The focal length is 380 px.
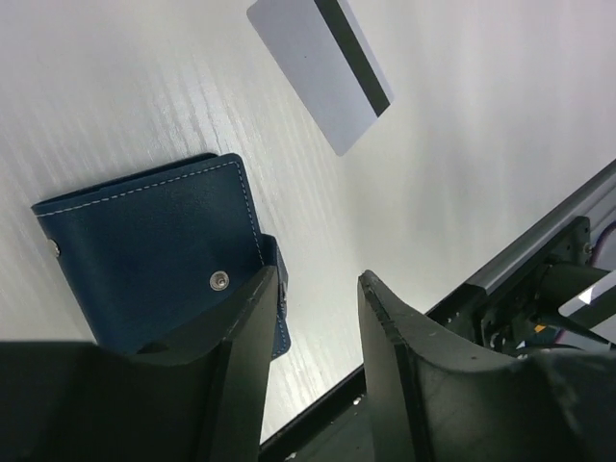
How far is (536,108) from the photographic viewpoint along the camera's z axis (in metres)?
0.32

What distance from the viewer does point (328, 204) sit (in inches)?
8.34

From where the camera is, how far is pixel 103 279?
142 millimetres

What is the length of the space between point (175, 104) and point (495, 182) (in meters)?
0.25

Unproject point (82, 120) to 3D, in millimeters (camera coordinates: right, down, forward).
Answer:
(-87, -42, 140)

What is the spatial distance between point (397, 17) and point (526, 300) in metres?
0.27

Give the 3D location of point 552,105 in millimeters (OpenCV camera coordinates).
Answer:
(212, -111, 328)

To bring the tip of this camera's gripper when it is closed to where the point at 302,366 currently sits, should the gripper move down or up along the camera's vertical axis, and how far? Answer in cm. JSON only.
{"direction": "down", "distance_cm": 6.1}

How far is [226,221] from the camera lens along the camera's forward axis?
164 millimetres

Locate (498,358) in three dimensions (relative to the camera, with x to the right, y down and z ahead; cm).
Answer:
(3.3, 2.3, 6.7)

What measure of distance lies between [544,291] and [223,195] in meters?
0.31

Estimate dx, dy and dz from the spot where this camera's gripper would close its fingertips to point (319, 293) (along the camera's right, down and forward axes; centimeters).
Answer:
(0.3, 1.7, 7.1)

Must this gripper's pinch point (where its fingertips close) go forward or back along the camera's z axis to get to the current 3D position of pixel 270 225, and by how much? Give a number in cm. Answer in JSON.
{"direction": "forward", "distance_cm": 4.4}

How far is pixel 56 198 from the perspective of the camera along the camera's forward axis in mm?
136

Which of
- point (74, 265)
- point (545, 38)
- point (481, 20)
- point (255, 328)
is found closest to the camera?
point (255, 328)

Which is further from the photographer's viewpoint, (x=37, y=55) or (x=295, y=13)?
(x=295, y=13)

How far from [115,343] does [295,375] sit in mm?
109

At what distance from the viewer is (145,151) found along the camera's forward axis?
15.4 centimetres

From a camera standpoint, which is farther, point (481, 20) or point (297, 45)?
point (481, 20)

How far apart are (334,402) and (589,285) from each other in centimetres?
23.7

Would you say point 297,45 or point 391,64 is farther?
point 391,64

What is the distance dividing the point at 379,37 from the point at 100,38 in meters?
0.14

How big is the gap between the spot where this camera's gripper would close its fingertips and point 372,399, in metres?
0.05

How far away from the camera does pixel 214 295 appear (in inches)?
6.57

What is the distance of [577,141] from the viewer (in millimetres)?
367

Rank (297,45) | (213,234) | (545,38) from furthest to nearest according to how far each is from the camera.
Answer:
1. (545,38)
2. (297,45)
3. (213,234)

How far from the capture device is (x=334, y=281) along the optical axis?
0.23m
